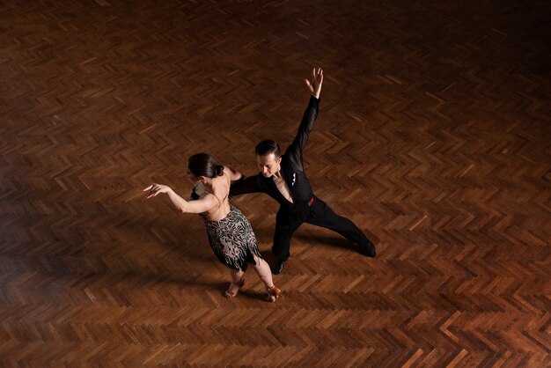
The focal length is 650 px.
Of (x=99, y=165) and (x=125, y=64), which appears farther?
(x=125, y=64)

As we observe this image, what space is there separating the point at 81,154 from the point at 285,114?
189 cm

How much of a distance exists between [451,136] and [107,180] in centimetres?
302

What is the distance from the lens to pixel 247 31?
287 inches

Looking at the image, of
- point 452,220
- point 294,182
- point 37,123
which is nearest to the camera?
point 294,182

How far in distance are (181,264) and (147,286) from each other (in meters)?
0.30

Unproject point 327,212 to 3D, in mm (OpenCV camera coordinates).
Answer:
(352, 192, 4355)

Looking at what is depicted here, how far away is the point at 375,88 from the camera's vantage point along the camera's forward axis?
6.34 m

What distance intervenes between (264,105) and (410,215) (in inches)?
75.8

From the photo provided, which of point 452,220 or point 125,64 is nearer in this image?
point 452,220

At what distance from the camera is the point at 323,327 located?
4.34m

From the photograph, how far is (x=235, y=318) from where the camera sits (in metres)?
4.43

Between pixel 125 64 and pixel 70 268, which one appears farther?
pixel 125 64

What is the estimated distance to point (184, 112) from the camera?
6160 mm

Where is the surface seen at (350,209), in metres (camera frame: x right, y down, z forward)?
(0.60, 0.20, 5.15)

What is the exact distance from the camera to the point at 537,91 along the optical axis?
6.19 meters

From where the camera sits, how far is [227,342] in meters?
4.28

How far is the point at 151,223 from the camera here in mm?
5094

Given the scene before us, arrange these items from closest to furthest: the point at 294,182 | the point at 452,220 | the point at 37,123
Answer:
the point at 294,182 → the point at 452,220 → the point at 37,123

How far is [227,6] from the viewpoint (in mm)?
7734

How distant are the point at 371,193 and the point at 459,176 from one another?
761mm

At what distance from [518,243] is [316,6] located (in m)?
4.01

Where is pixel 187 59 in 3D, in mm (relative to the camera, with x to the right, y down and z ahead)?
(-927, -1319, 6871)
